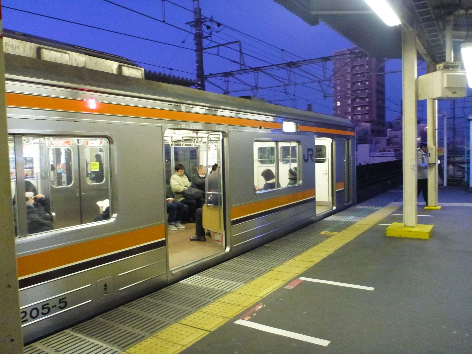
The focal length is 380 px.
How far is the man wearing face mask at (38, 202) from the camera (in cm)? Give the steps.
Endpoints: (29, 181), (52, 222)
Actual size ≈ 40.3 cm
Size in the image = √((52 − 29)² + (222 − 181)²) = 47 px
Depth = focal length × actual size ÷ size in the image = 380 × 40.3 ÷ 47 = 325.8 cm
